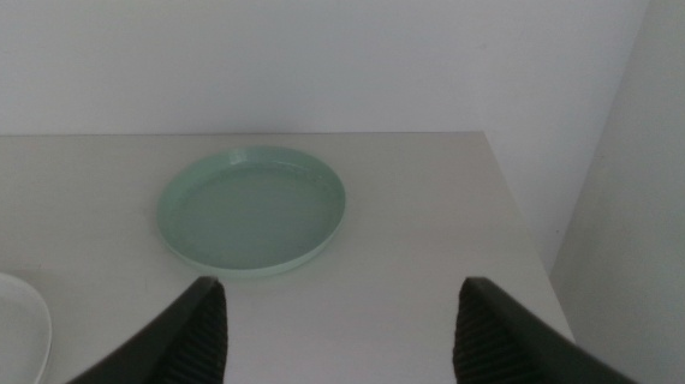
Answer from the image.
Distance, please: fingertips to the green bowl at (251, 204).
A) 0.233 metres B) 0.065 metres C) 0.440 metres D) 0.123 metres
C
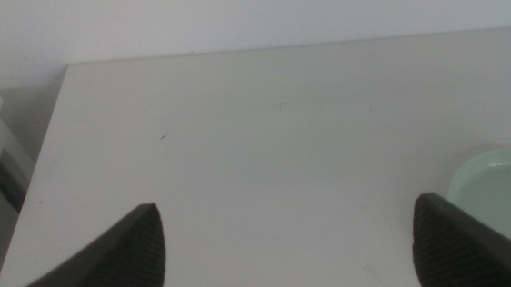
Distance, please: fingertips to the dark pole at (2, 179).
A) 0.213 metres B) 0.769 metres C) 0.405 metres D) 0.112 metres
C
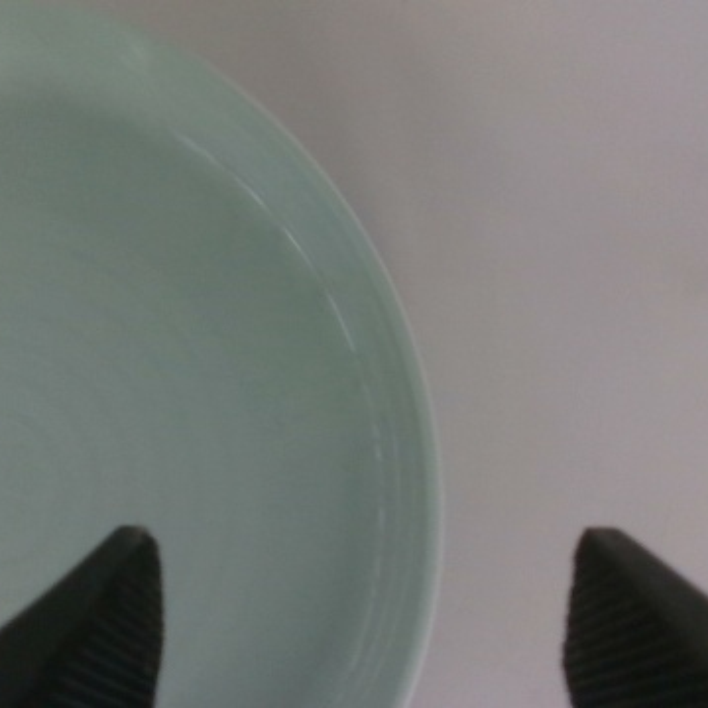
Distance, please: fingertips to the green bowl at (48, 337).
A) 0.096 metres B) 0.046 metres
A
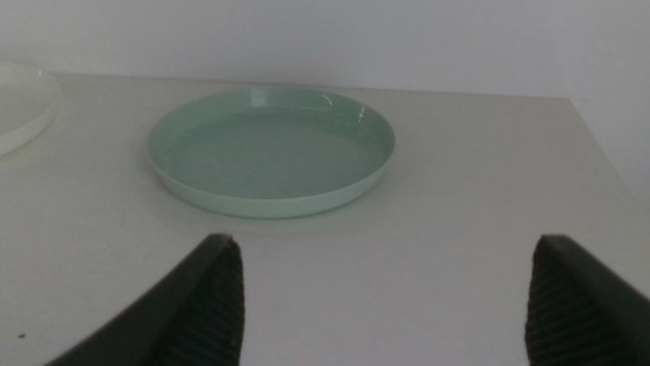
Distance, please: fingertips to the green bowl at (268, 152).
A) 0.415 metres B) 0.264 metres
A
